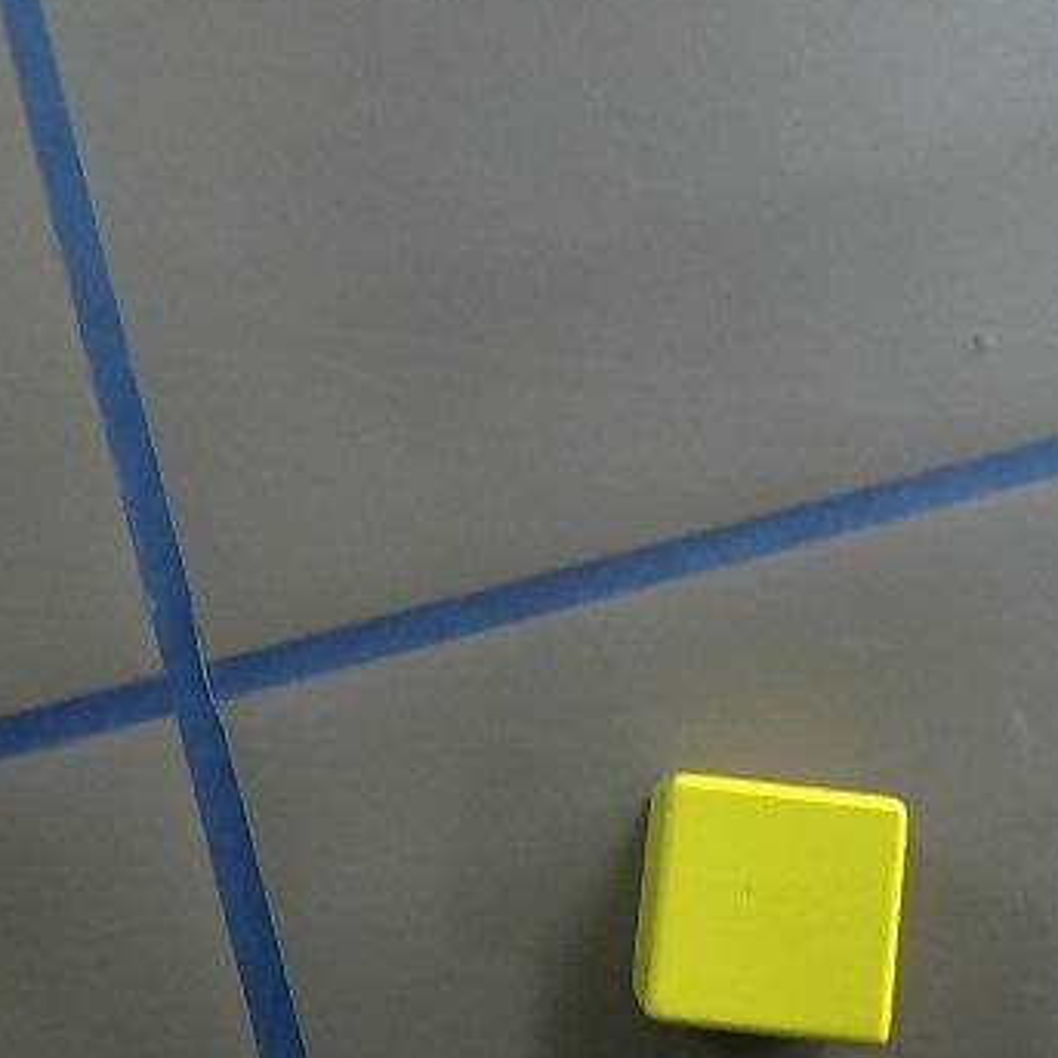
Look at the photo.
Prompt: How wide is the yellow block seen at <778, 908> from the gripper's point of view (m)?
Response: approximately 0.053 m

